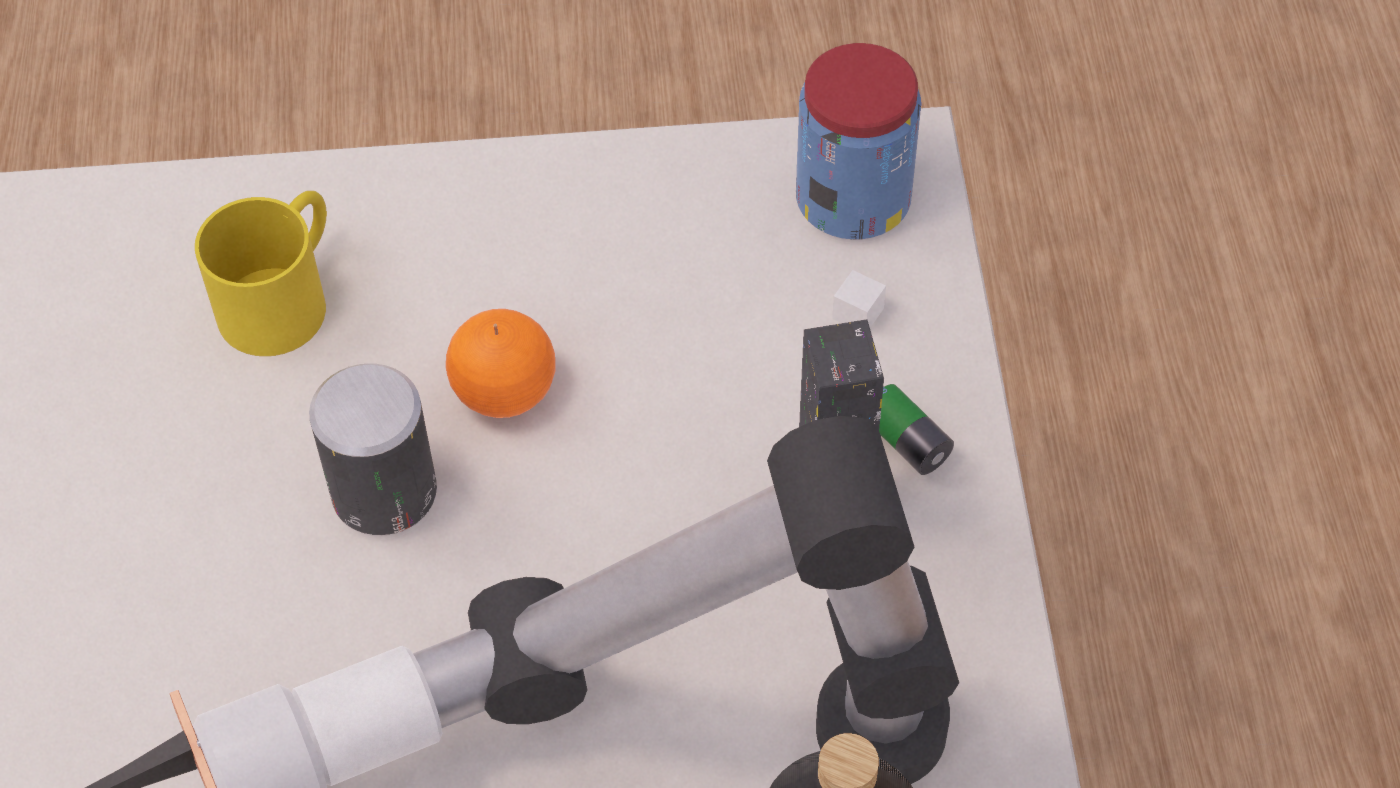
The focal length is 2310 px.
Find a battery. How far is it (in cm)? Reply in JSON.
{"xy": [912, 432], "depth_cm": 160.5}
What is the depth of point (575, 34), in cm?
288.3
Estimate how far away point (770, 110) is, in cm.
280.9
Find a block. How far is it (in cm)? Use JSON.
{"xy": [858, 299], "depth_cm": 167.4}
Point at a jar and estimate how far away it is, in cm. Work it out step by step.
Position in the image: (857, 141)
Opposite edges: (853, 238), (862, 43)
Span in the image = √((862 − 853)² + (238 − 43)²) = 195 px
Actual span ≈ 14.8 cm
Distance = focal length × actual span / span in the image = 2310 × 14.8 / 195 = 175.3 cm
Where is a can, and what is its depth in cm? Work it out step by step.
Position in the image: (374, 448)
Opposite edges: (321, 462), (427, 436)
Span in the image = √((427 − 321)² + (462 − 436)²) = 109 px
Actual span ≈ 7.2 cm
Distance = focal length × actual span / span in the image = 2310 × 7.2 / 109 = 152.6 cm
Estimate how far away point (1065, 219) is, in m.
2.710
